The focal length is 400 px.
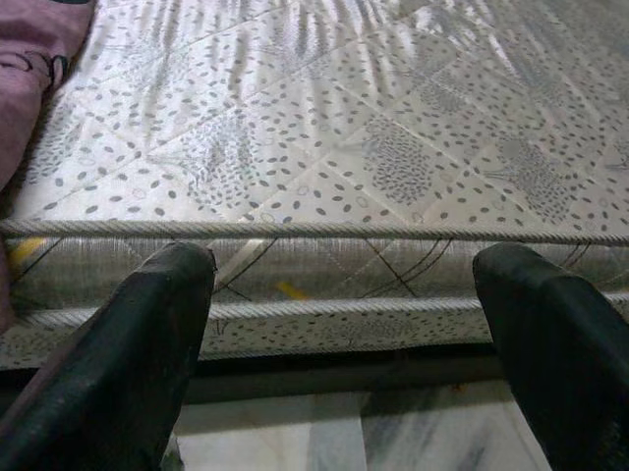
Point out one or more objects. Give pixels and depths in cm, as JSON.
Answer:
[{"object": "pale marble floor", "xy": [324, 443], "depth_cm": 61.3}]

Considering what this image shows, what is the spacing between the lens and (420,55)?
0.478 m

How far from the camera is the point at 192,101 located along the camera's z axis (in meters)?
0.356

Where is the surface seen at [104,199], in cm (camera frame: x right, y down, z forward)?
(-15.0, -2.3, 28.3)

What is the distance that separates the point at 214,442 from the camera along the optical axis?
1.900ft

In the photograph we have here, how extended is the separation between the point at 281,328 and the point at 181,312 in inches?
11.61

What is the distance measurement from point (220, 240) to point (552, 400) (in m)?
0.245

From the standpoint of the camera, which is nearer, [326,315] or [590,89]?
[326,315]

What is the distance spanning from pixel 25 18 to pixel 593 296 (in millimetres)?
429

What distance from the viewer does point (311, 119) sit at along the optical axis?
374 mm

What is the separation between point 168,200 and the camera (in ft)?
0.959

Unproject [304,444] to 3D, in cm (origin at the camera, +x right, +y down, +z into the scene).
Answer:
(-1.8, 32.3, 60.5)

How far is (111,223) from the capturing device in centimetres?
27.0

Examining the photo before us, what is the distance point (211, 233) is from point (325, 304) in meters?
0.116

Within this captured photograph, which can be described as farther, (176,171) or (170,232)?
(176,171)

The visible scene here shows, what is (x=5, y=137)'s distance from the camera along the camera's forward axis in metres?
0.264

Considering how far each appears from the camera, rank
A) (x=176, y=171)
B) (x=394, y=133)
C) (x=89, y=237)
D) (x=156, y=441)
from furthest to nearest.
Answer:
(x=394, y=133) → (x=176, y=171) → (x=89, y=237) → (x=156, y=441)

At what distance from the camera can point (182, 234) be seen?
280 millimetres
